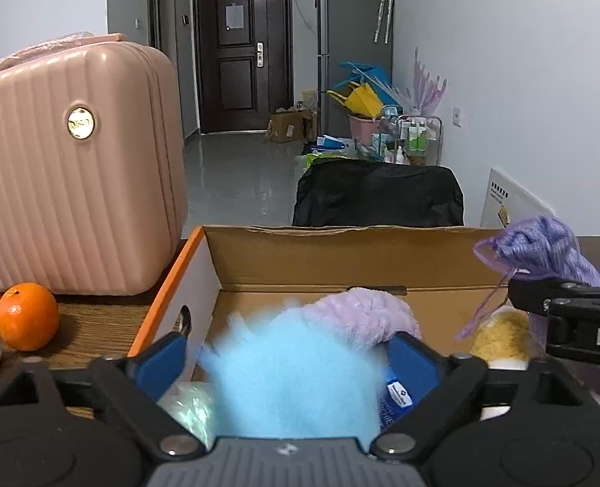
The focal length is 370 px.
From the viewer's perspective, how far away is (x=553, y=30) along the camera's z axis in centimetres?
77.3

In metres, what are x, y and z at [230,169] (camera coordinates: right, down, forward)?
(-0.619, -0.664, 3.228)

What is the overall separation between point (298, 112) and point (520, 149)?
10.261 feet

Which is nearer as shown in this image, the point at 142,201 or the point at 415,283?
the point at 142,201

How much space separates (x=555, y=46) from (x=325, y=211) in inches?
35.30

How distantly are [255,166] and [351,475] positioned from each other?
3.317 meters

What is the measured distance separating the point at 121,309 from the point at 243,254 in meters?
0.130

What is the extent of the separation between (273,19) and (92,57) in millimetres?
4383

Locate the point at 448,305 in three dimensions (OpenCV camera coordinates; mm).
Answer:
(139, 58, 325)

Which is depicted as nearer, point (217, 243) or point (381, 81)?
point (217, 243)

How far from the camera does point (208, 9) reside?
368.5cm

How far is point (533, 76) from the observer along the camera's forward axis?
0.934 m

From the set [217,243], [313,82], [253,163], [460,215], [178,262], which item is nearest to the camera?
[178,262]

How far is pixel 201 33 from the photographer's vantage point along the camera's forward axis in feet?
12.553

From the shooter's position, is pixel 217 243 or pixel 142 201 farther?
pixel 217 243

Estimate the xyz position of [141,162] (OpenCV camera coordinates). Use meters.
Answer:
(-0.127, -0.065, 0.274)

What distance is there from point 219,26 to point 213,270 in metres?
4.430

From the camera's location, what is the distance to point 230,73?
410.2cm

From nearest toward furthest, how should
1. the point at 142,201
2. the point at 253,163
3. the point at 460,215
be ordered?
the point at 142,201 < the point at 460,215 < the point at 253,163

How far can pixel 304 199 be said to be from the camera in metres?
1.069

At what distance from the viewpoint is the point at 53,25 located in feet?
5.949

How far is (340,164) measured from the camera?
42.83 inches

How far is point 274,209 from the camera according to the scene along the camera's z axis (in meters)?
2.482
